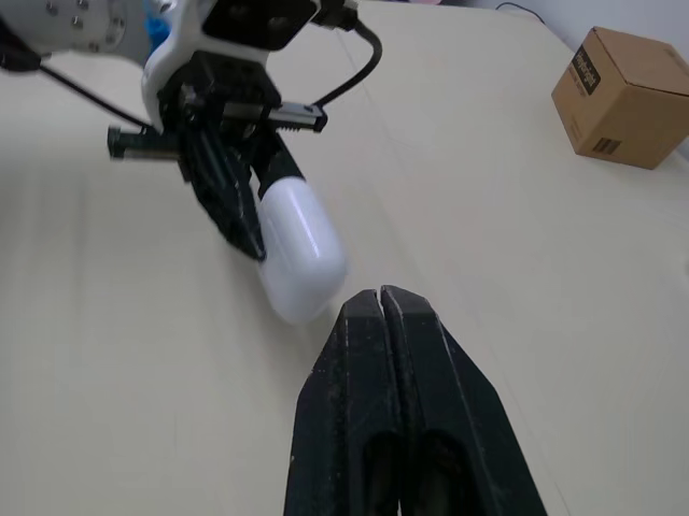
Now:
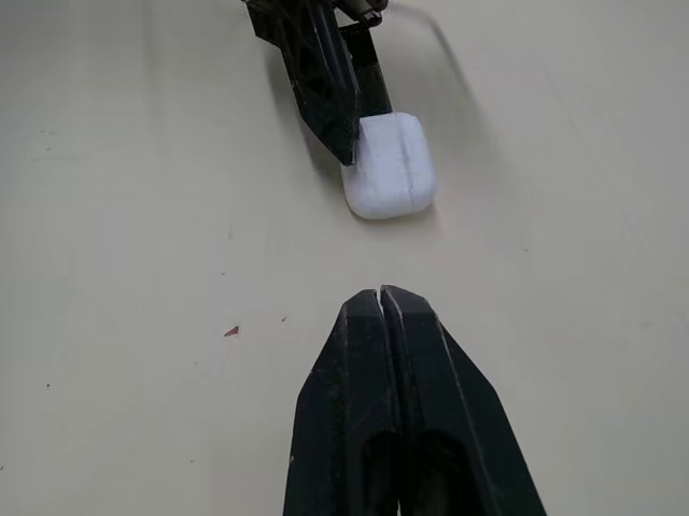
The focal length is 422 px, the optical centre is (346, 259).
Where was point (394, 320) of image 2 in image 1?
on the gripper
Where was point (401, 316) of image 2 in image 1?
on the gripper
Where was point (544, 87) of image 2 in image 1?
[440, 275]
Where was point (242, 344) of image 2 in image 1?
out of view
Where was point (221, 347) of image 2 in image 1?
out of view
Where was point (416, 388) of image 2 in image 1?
on the gripper
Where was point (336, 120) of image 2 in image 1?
moved
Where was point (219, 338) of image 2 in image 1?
out of view
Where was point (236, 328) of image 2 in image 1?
out of view
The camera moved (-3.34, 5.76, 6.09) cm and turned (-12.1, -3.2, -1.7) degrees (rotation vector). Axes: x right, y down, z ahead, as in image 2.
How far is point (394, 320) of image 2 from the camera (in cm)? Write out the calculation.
In image 1: it moves with the camera, so can't triangulate
Depth ~ 7.7 cm
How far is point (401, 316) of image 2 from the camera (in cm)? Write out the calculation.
In image 1: it moves with the camera, so can't triangulate
Depth ~ 7.7 cm
